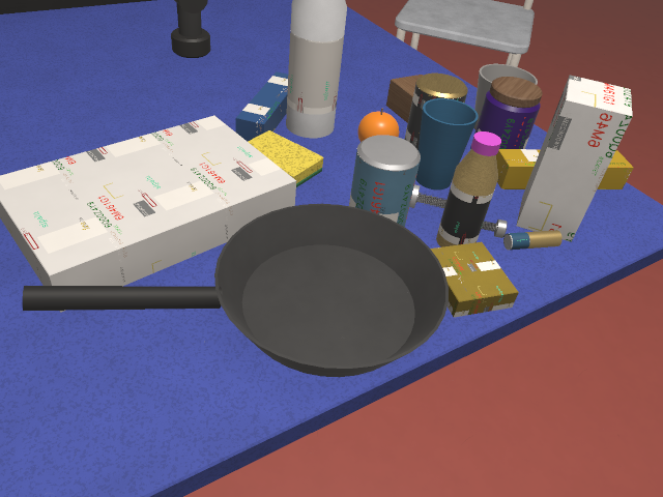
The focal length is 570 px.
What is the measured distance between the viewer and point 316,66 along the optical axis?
805 millimetres

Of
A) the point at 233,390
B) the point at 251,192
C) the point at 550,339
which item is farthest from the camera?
the point at 550,339

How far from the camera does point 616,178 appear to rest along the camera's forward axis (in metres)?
0.837

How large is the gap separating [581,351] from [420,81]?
0.981 metres

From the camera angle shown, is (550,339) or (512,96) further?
(550,339)

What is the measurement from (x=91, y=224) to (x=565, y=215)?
56.0 cm

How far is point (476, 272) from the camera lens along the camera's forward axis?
0.643 meters

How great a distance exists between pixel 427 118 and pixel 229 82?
1.347ft

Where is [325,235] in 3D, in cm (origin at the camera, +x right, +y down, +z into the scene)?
(-0.7, -1.5, 68.6)

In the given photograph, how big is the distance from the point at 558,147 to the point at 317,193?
0.306 m

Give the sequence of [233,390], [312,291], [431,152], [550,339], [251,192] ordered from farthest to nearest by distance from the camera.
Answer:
[550,339] → [431,152] → [251,192] → [312,291] → [233,390]

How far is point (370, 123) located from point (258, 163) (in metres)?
0.199

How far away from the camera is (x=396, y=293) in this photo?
0.637 metres

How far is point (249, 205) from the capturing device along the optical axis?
66.9 cm

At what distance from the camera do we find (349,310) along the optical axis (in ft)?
2.007

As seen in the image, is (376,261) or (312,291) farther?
(376,261)

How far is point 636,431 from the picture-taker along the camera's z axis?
4.298 ft

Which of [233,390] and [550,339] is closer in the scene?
[233,390]

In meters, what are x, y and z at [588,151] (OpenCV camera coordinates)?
(0.299, -0.112, 0.666)

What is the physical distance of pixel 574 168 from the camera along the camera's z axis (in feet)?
2.244

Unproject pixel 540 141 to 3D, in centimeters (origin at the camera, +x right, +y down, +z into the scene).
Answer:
(34.3, -17.6, 94.3)

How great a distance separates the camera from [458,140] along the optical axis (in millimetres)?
746

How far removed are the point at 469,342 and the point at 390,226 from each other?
0.526 feet
